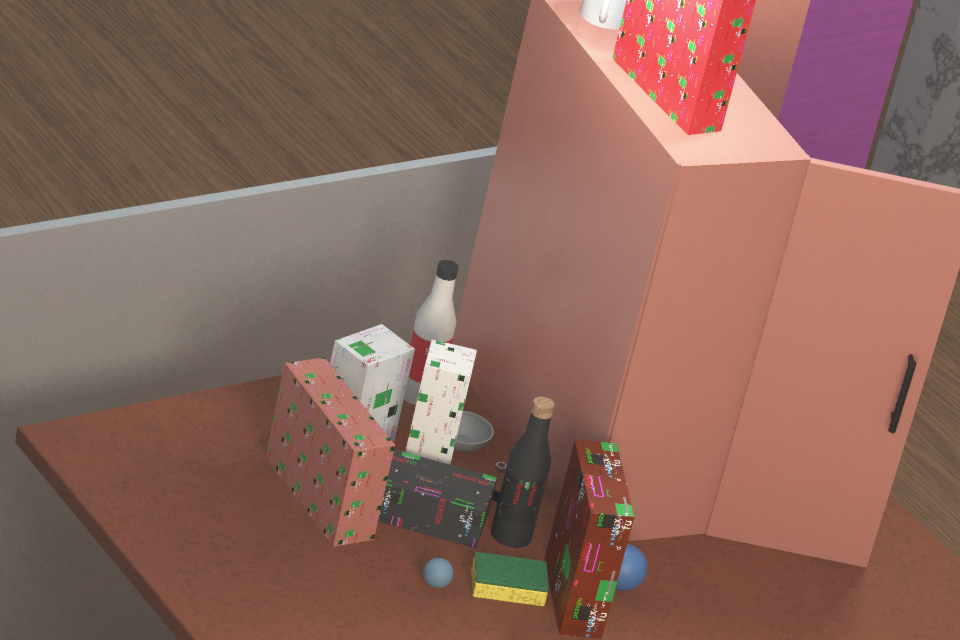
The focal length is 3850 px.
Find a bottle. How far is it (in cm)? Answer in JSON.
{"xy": [432, 324], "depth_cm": 564.4}
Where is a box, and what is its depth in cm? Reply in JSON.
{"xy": [588, 538], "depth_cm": 522.3}
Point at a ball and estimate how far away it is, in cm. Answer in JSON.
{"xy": [438, 573], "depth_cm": 531.9}
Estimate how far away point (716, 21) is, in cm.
514.5
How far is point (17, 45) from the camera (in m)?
7.79
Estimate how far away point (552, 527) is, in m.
5.42
